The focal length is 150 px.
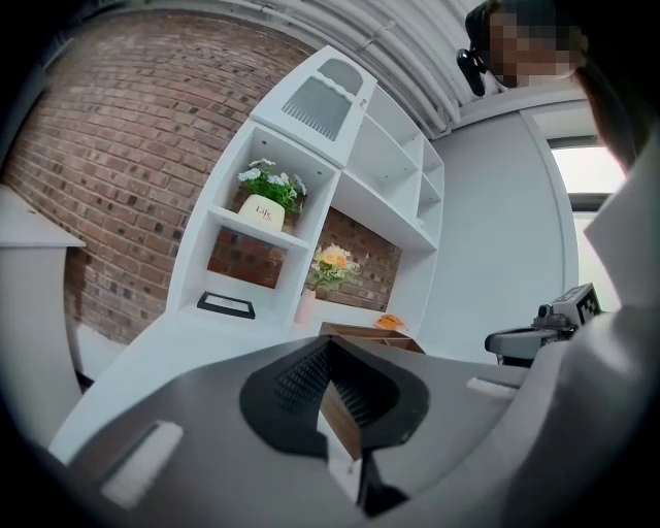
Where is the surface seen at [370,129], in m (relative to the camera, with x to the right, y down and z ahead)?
(0.173, -0.556, 0.531)

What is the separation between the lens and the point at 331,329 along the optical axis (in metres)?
0.22

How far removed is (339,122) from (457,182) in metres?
1.27

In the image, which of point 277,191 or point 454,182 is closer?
point 277,191

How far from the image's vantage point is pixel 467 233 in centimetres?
89.6

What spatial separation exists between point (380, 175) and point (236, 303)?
921 mm

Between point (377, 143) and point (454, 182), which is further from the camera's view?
point (454, 182)

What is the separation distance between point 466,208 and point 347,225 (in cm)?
98.6

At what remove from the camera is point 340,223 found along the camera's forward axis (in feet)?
2.67

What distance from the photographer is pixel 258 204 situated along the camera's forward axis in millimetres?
362

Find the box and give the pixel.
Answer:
(361, 333)

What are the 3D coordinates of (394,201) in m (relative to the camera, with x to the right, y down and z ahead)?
(0.335, -0.308, 0.744)

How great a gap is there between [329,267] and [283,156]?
0.36 metres

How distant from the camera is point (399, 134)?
2.453ft

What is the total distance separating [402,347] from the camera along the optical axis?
0.27 metres

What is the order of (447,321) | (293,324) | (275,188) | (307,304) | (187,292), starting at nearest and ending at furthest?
(187,292)
(275,188)
(293,324)
(307,304)
(447,321)

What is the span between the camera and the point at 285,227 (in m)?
0.66

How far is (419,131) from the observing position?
2.252 feet
